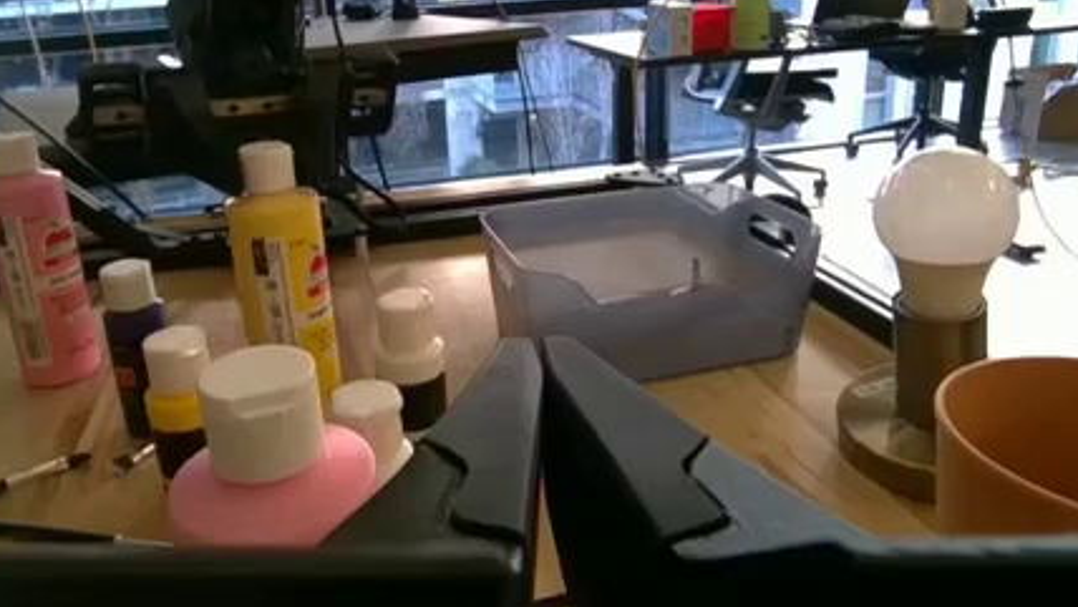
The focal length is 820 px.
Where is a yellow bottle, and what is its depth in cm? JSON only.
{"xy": [273, 215], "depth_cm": 39.4}
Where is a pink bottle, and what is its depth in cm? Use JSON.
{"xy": [39, 275], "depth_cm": 51.7}
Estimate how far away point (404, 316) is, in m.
0.381
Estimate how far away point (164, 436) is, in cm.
38.1
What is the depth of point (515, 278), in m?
0.489
